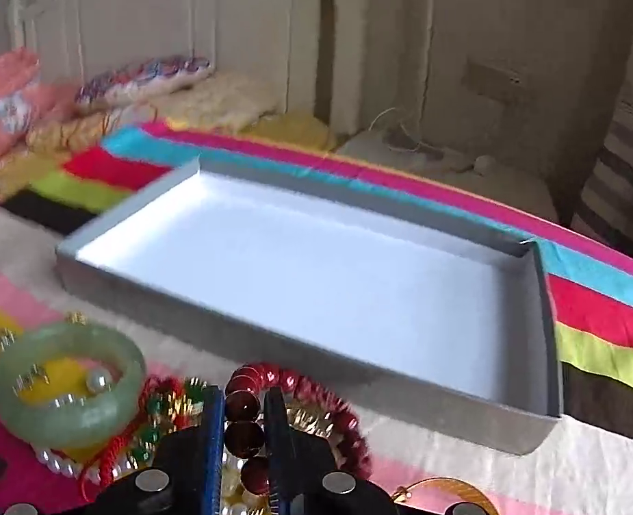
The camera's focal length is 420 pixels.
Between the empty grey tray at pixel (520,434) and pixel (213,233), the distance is 238 mm.
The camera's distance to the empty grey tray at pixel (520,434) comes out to 165 mm.
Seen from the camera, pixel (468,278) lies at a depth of 288 mm.
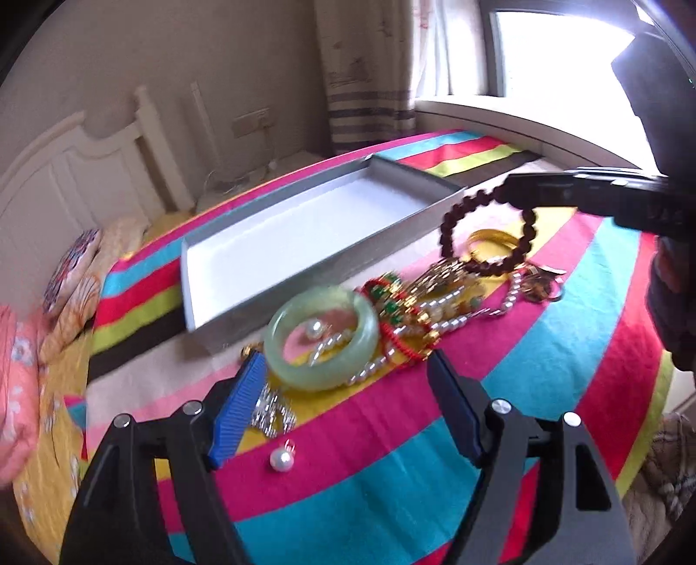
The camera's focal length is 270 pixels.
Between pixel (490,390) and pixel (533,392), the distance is 31 mm.
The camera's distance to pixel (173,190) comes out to 832 mm.
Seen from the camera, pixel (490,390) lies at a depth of 137 mm.
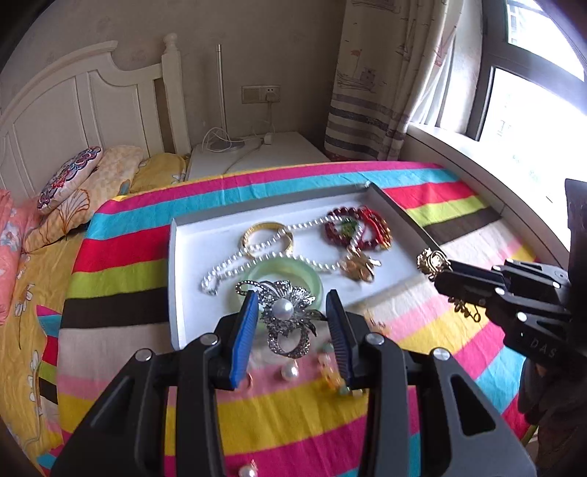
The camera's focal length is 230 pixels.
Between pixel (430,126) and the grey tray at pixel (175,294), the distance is 872 mm.
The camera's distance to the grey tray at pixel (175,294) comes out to 188 mm.
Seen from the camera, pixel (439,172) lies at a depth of 466 mm.
